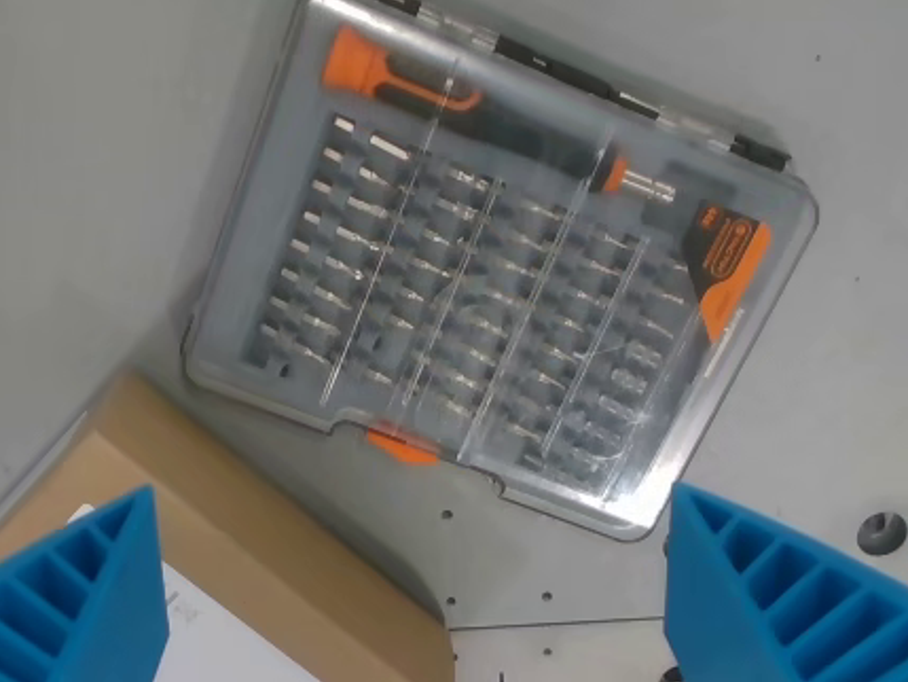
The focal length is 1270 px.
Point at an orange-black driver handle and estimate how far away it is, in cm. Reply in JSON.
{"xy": [362, 66], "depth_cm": 38.4}
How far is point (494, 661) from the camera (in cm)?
49.2
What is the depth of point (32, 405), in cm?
44.5
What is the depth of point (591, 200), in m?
0.401
